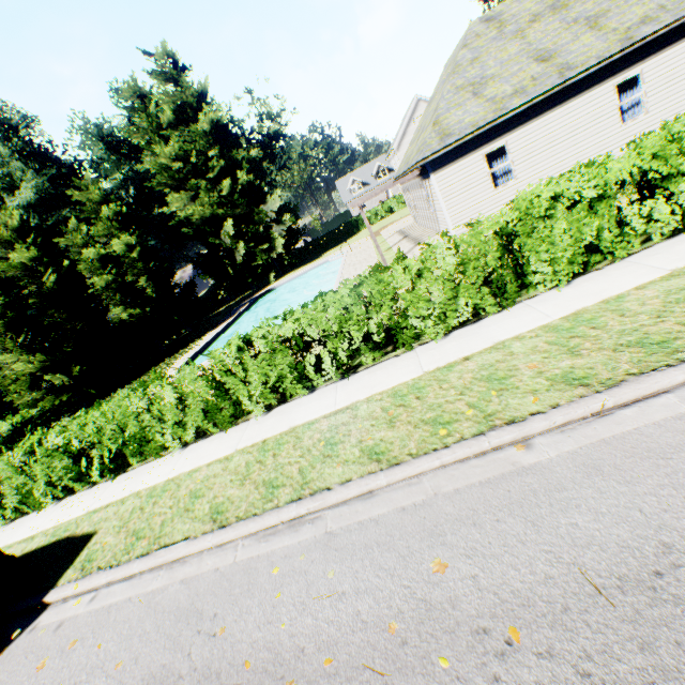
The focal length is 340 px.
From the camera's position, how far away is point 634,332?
4.41 meters

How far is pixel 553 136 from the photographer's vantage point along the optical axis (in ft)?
44.1

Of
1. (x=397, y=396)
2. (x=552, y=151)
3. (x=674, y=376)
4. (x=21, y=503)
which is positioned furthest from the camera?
(x=552, y=151)

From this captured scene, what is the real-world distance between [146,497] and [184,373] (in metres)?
2.56

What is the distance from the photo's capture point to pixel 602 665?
7.00 feet

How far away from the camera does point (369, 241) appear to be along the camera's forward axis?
97.6ft

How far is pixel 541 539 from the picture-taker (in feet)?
9.57

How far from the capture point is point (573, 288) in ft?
20.1

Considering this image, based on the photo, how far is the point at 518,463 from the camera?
3.67 m

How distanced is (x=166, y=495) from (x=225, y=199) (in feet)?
119

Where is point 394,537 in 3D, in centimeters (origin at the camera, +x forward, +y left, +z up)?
(360, -54, -205)

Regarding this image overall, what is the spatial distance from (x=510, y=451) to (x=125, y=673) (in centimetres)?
483

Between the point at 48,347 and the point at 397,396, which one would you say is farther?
the point at 48,347

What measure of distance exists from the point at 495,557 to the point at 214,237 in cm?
4095

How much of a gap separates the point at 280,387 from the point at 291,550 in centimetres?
360

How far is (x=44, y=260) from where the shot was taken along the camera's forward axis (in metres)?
23.1

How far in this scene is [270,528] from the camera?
15.1 ft

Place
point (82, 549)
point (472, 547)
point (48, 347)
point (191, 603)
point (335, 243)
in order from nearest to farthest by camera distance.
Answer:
point (472, 547), point (191, 603), point (82, 549), point (48, 347), point (335, 243)

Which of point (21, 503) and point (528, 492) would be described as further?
point (21, 503)

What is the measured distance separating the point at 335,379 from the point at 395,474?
3.43 m

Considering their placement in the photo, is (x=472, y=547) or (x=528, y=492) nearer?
(x=472, y=547)

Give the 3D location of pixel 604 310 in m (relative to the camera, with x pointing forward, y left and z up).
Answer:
(5.11, -3.90, 0.47)

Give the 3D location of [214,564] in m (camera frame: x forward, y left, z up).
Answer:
(4.50, 1.68, -2.92)
